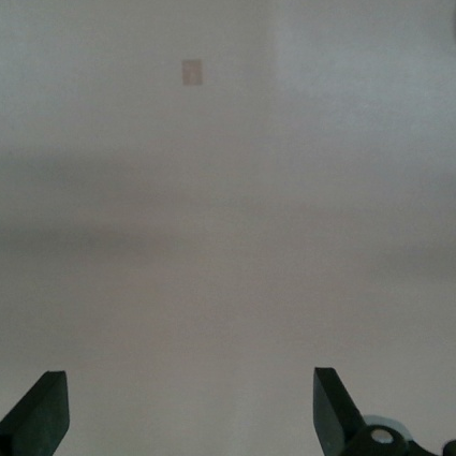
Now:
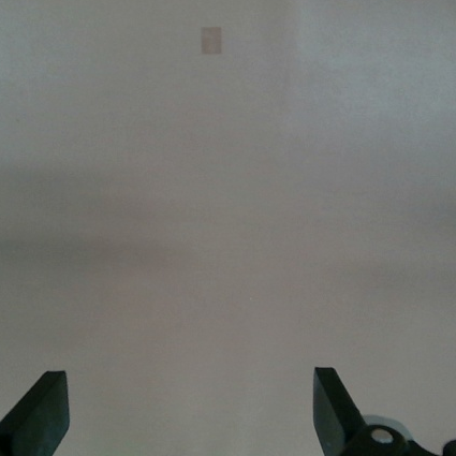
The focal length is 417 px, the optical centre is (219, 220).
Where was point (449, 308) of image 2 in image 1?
[433, 324]
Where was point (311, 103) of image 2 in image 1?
[292, 130]
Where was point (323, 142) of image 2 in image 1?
[304, 167]
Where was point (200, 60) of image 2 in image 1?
[182, 92]
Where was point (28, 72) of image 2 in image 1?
[18, 107]
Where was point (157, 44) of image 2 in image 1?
[140, 78]
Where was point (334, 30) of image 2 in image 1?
[312, 59]
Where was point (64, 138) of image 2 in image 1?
[55, 169]
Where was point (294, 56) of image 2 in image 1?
[273, 85]
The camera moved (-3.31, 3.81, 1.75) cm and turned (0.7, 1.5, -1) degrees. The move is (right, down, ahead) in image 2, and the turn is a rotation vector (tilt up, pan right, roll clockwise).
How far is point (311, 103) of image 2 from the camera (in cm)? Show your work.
In image 1: (292, 130)
Lens distortion: small
Corrected for the turn = (292, 130) rotated by (-0.7, -1.5, 1) degrees = (282, 137)
Shift in y = 137 − 103 = 34 px
Pixels from centre = 137 − 220 = -83 px
Depth = (focal length × move down − pixels from centre × move ahead) / shift = (417 × 3.81 − (-83) × 1.75) / 34 = (1588.77 − (-145.25)) / 34 = 1734.02 / 34 = 51.0 cm
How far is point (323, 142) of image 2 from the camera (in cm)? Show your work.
In image 1: (304, 167)
Lens distortion: small
Corrected for the turn = (304, 167) rotated by (-0.7, -1.5, 1) degrees = (293, 174)
Shift in y = 174 − 142 = 32 px
Pixels from centre = 174 − 220 = -46 px
Depth = (focal length × move down − pixels from centre × move ahead) / shift = (417 × 3.81 − (-46) × 1.75) / 32 = (1588.77 − (-80.5)) / 32 = 1669.27 / 32 = 52.2 cm
